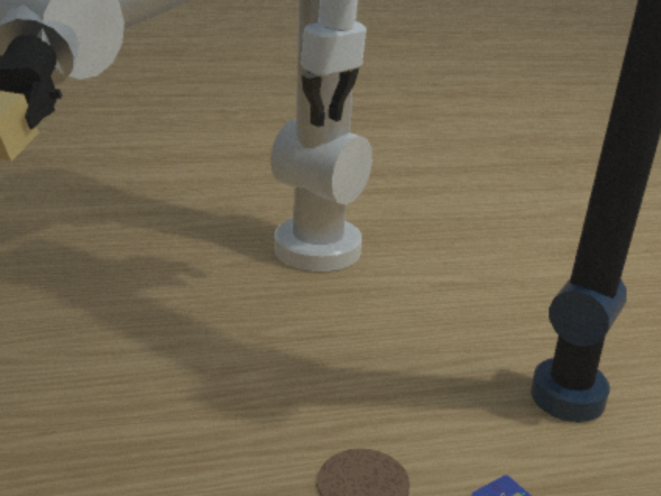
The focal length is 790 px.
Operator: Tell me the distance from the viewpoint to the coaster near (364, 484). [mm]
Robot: 837 millimeters
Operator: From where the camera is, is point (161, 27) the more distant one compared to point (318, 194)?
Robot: yes
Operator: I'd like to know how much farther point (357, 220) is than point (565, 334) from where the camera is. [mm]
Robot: 498 millimeters
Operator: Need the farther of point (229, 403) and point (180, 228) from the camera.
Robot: point (180, 228)
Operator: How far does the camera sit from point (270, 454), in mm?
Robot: 877 millimeters
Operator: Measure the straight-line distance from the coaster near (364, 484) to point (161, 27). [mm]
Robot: 2133 millimeters
